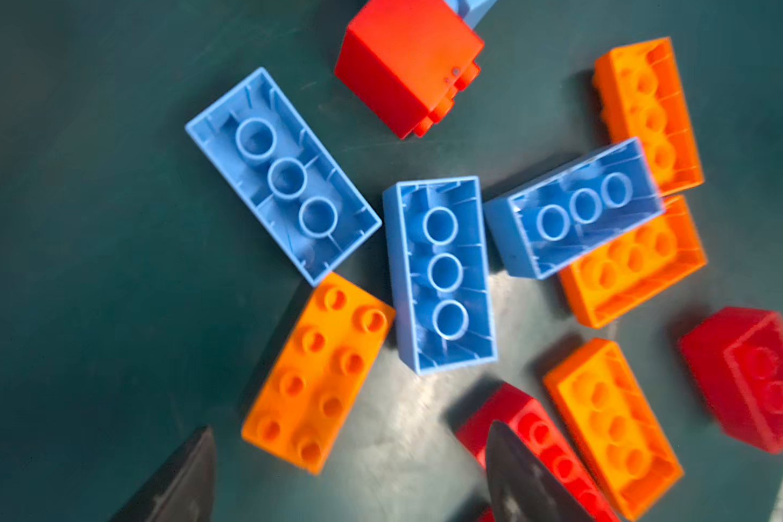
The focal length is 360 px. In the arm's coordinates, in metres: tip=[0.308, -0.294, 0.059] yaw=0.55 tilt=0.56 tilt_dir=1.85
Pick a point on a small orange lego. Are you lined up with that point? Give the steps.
Small orange lego: pixel (315, 381)
Where the gripper would land: (333, 375)
Error right in the picture ≈ -0.006 m
Error up in the picture ≈ -0.002 m
Picture right, in the arm's axes = (cos(yaw), sin(yaw)) = (cos(0.55), sin(0.55)) = (0.853, 0.523)
Picture up, in the arm's axes = (-sin(yaw), cos(yaw)) = (-0.523, 0.853)
Move = error right * picture right + error up * picture up = -0.006 * (0.853, 0.523) + (-0.002) * (-0.523, 0.853) = (-0.004, -0.005) m
Goal = tip + move = (0.308, -0.294) + (-0.004, -0.005) = (0.304, -0.299) m
Distance to move = sqrt((-0.004)^2 + (-0.005)^2) = 0.006 m
Lined up (within 0.02 m)? 0.006 < 0.02, so yes
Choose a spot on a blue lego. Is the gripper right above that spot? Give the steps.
Blue lego: pixel (250, 133)
Where the gripper would land: (333, 375)
Error right in the picture ≈ -0.029 m
Error up in the picture ≈ 0.080 m
Picture right, in the arm's axes = (cos(yaw), sin(yaw)) = (cos(0.55), sin(0.55)) = (0.853, 0.523)
Picture up, in the arm's axes = (-sin(yaw), cos(yaw)) = (-0.523, 0.853)
Move = error right * picture right + error up * picture up = -0.029 * (0.853, 0.523) + 0.080 * (-0.523, 0.853) = (-0.067, 0.053) m
Goal = tip + move = (0.308, -0.294) + (-0.067, 0.053) = (0.241, -0.241) m
Distance to move = sqrt((-0.067)^2 + 0.053^2) = 0.085 m
Lined up (within 0.02 m)? 0.085 >= 0.02, so no
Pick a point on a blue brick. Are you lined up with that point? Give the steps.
Blue brick: pixel (433, 211)
Where the gripper would land: (333, 375)
Error right in the picture ≈ 0.036 m
Error up in the picture ≈ 0.055 m
Picture right, in the arm's axes = (cos(yaw), sin(yaw)) = (cos(0.55), sin(0.55)) = (0.853, 0.523)
Picture up, in the arm's axes = (-sin(yaw), cos(yaw)) = (-0.523, 0.853)
Move = error right * picture right + error up * picture up = 0.036 * (0.853, 0.523) + 0.055 * (-0.523, 0.853) = (0.002, 0.066) m
Goal = tip + move = (0.308, -0.294) + (0.002, 0.066) = (0.310, -0.228) m
Distance to move = sqrt(0.002^2 + 0.066^2) = 0.066 m
Lined up (within 0.02 m)? 0.066 >= 0.02, so no
